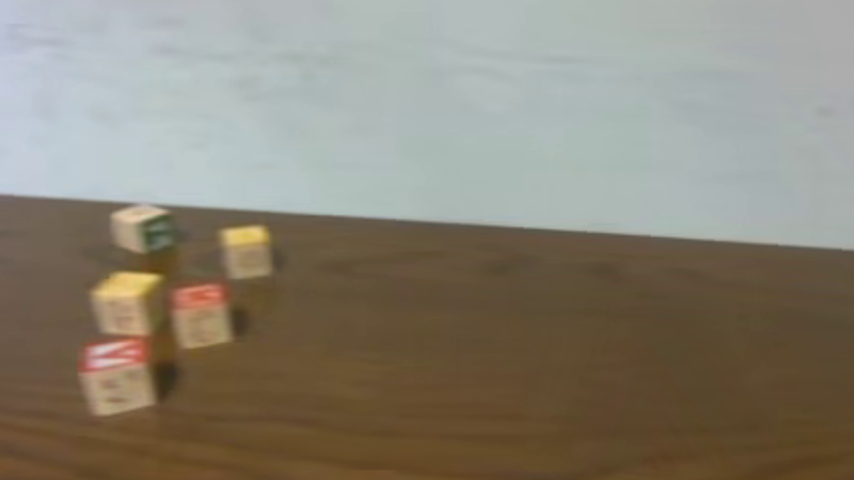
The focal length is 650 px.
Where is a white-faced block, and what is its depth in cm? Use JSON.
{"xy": [118, 385], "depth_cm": 35.3}
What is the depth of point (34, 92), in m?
0.554
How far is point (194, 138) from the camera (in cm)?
57.0
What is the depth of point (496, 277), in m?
0.527
